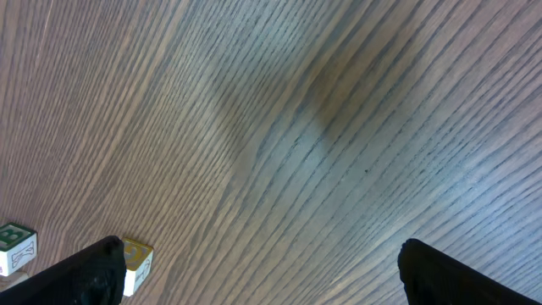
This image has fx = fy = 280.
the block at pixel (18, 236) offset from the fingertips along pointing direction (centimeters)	12.7
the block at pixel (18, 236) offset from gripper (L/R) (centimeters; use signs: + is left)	+23.8
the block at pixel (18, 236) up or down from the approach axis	down
